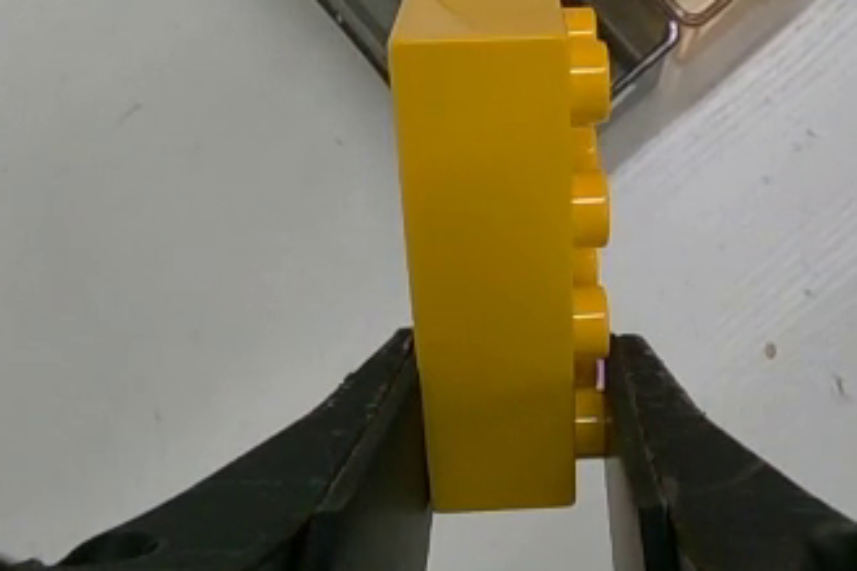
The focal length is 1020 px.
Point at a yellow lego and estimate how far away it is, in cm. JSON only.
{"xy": [493, 69], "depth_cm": 10.7}
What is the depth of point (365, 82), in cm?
37.7
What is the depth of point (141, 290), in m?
0.38
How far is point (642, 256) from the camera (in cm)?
36.6
